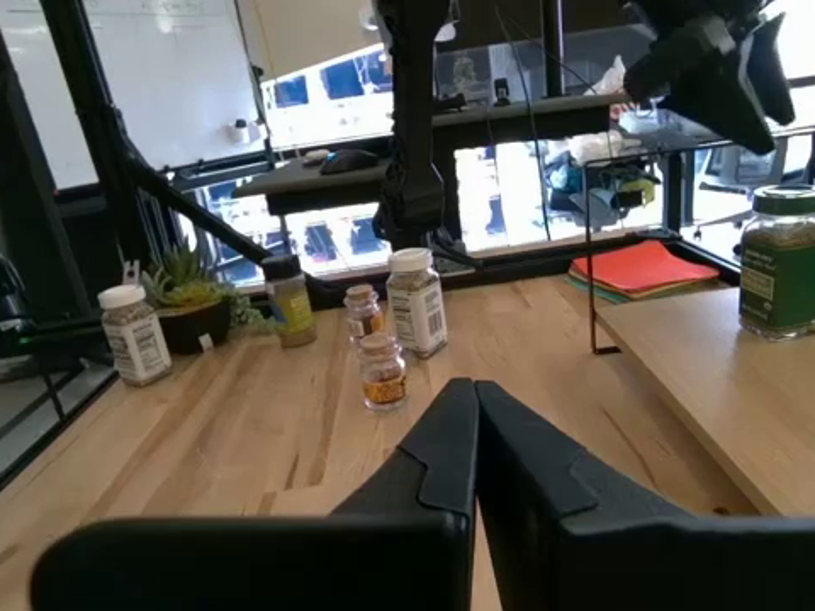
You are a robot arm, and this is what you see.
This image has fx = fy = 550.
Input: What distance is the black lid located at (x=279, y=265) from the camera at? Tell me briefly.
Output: Looks like 0.651 meters.
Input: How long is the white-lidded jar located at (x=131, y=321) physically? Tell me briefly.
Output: 0.110 meters or so.
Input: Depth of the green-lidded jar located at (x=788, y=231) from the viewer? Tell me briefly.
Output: Approximately 0.389 meters.
